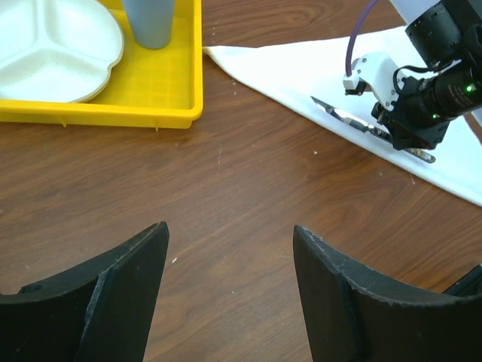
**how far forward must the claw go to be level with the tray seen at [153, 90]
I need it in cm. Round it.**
Still 33 cm.

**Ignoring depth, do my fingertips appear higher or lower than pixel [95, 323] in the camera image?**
The fingertips are higher in the camera image.

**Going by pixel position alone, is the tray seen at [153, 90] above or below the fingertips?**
The tray seen at [153, 90] appears above the fingertips in the 2D image.

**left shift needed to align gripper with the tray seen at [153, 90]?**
Yep

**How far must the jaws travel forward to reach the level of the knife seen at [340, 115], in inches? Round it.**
14 in or so.

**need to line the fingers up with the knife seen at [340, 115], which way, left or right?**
Right.

